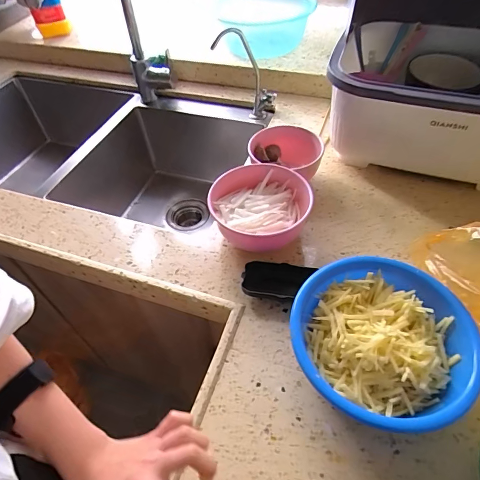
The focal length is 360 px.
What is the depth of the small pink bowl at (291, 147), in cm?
64.2
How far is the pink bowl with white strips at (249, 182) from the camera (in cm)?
55.5
